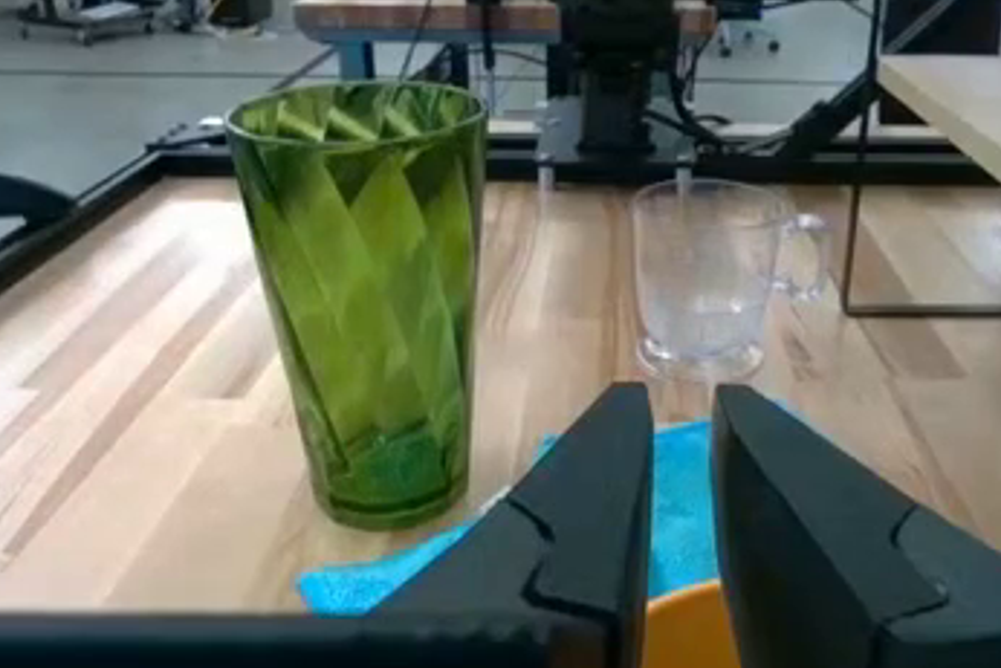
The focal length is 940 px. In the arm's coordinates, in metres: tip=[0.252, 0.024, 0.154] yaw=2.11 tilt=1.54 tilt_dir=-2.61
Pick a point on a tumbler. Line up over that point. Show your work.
Tumbler: pixel (365, 305)
Going straight down, the gripper lands: below the picture
Error right in the picture ≈ -0.094 m
Error up in the picture ≈ 0.204 m
Picture right, in the arm's axes = (cos(yaw), sin(yaw)) = (cos(2.11), sin(2.11)) = (-0.513, 0.858)
Picture up, in the arm's axes = (-sin(yaw), cos(yaw)) = (-0.858, -0.513)
Move = error right × picture right + error up × picture up = -0.094 × (-0.513, 0.858) + 0.204 × (-0.858, -0.513) = (-0.127, -0.185) m
Target = tip + move = (0.252, 0.024) + (-0.127, -0.185) = (0.125, -0.161) m
Length of the move = √((-0.127)² + (-0.185)²) = 0.224 m
Lined up already (within 0.02 m)? 0.224 ≥ 0.02, so no
